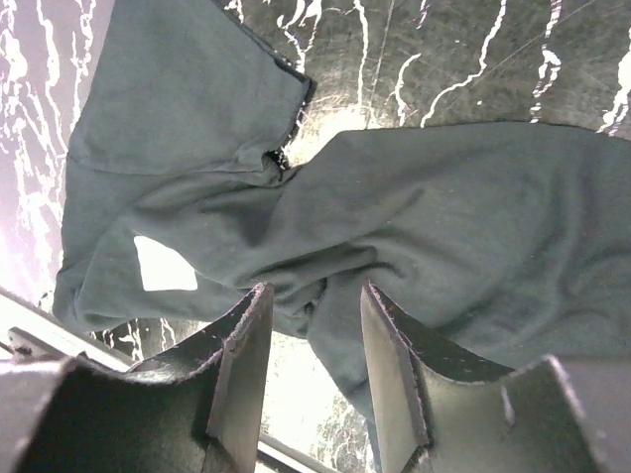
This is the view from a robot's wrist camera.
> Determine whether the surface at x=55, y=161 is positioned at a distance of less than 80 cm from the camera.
Yes
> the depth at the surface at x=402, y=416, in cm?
7.9
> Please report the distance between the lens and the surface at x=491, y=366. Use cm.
7.1
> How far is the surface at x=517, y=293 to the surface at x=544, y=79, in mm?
119
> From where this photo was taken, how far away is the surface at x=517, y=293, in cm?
22.8
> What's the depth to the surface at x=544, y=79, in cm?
20.0
